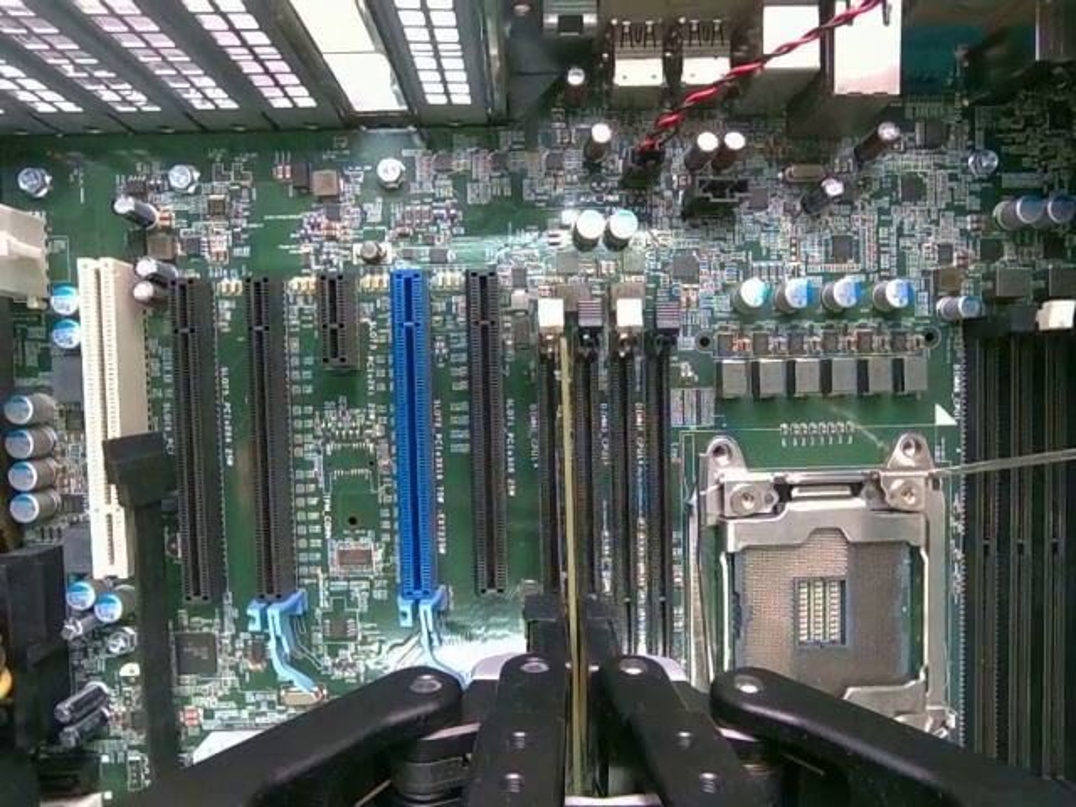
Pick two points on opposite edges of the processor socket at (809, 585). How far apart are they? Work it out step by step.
Physical size ≈ 6.7 cm
Edge pixels: (722, 589), (945, 580)
Apparent size = √((945 − 722)² + (589 − 580)²) = 223 px
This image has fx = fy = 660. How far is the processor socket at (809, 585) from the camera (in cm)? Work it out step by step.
Depth = focal length × physical size / apparent size = 660 × 6.7 / 223 = 19.8 cm
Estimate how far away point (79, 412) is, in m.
0.188
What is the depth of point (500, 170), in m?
0.189
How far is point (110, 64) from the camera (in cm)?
14.9
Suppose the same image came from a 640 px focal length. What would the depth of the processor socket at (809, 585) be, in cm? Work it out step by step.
Depth = focal length × physical size / apparent size = 640 × 6.7 / 223 = 19.2 cm
